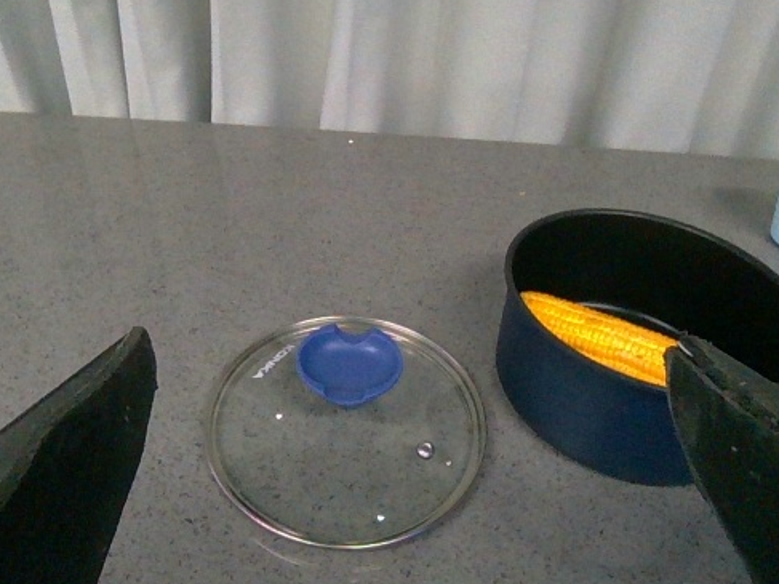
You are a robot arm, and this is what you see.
**Question:** Coming at the lid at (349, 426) from the same side as the corn: is that the left or right in the camera image?
**Answer:** right

**Question:** Spin the picture a full turn in its own plane. Which side of the lid is the corn on then, right or left?
**Answer:** right

**Question:** If this photo were printed on thin paper and viewed from the front, which side would the pot at (661, 274) be on, right or left?
**Answer:** right

